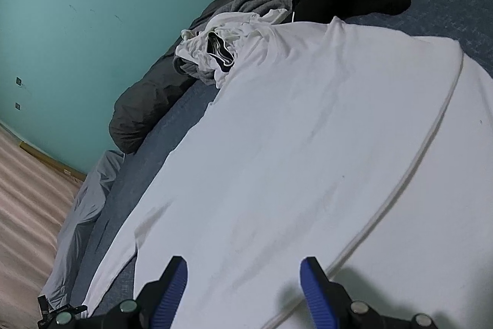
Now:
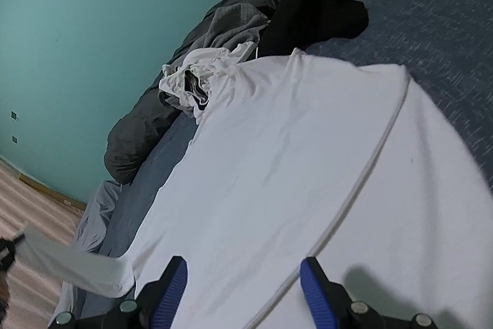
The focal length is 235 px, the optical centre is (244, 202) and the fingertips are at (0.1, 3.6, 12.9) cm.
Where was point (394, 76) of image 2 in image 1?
[449, 48]
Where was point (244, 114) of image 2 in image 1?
[277, 73]
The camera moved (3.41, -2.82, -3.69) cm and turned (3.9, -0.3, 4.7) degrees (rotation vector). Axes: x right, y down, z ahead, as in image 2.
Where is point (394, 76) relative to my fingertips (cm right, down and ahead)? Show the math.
In image 1: (449, 48)
Lens distortion: too large to triangulate
Depth ≈ 15.1 cm
Right of the camera ≈ 13.0 cm
Down from the camera ≈ -11.0 cm
Offset = (right, down, depth) - fingertips = (13.0, -11.0, 15.1) - (0.1, 3.6, 12.9) = (12.9, -14.6, 2.2) cm
Between the fingers? no
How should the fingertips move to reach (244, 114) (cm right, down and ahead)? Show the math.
In image 1: (277, 73)
Lens distortion: too large to triangulate
Depth ≈ 33.6 cm
Right of the camera ≈ -0.1 cm
Down from the camera ≈ -13.4 cm
Offset = (right, down, depth) - fingertips = (-0.1, -13.4, 33.6) - (0.1, 3.6, 12.9) = (-0.2, -17.0, 20.7) cm
Between the fingers? no
